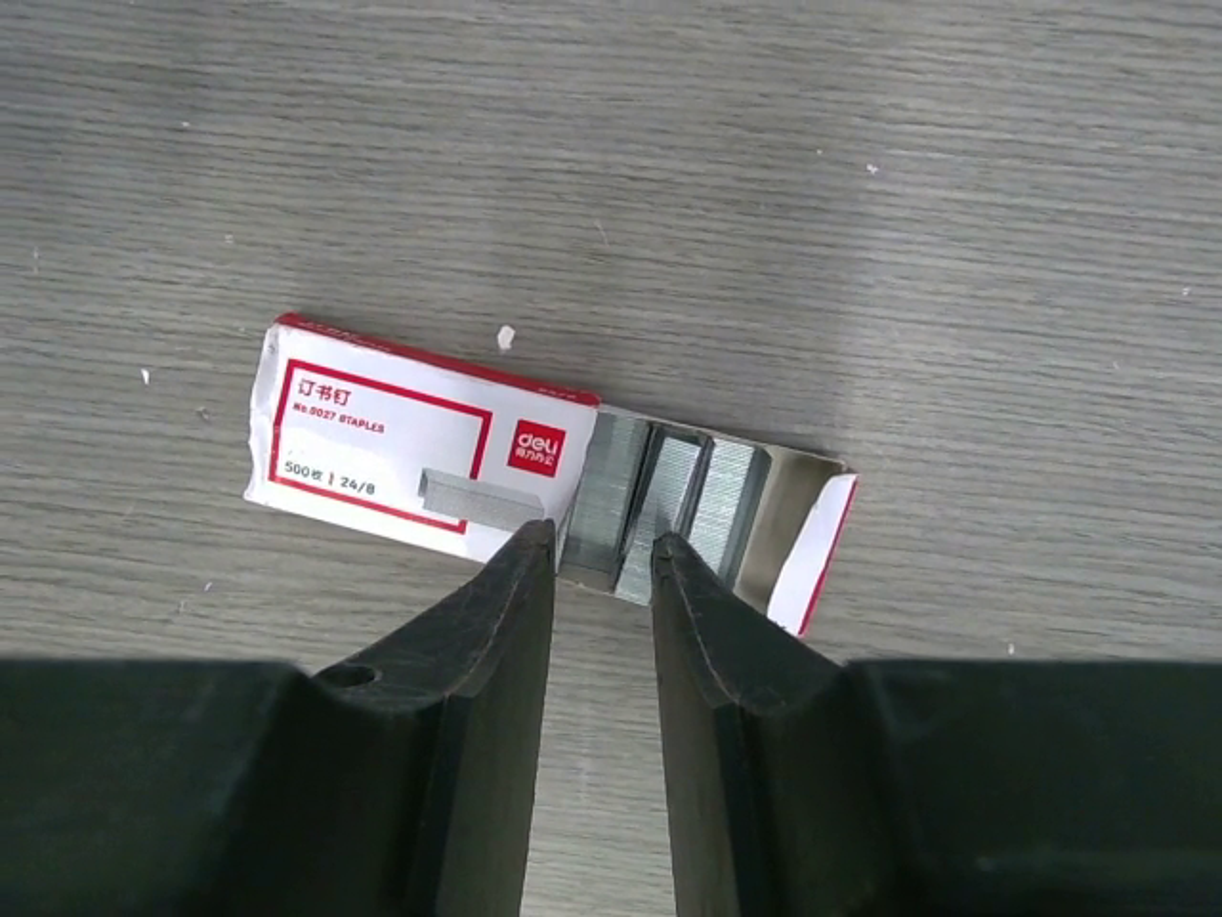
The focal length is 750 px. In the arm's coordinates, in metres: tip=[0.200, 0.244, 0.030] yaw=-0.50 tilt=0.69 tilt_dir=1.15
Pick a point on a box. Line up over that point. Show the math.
Box: at (392, 440)
Going straight down, the gripper lands at: (604, 531)
Gap right in the picture ≈ -0.042 m
Gap up in the picture ≈ 0.021 m
Picture right, in the arm's axes = (cos(yaw), sin(yaw)) = (cos(-0.50), sin(-0.50)) = (0.878, -0.479)
Picture up, in the arm's axes = (-sin(yaw), cos(yaw)) = (0.479, 0.878)
Move = gap right × picture right + gap up × picture up = -0.042 × (0.878, -0.479) + 0.021 × (0.479, 0.878) = (-0.027, 0.039) m
Goal = tip + move = (0.200, 0.244) + (-0.027, 0.039) = (0.173, 0.283) m
Length of the move = √((-0.027)² + 0.039²) = 0.047 m
Already lined up (within 0.02 m)? 0.047 ≥ 0.02, so no
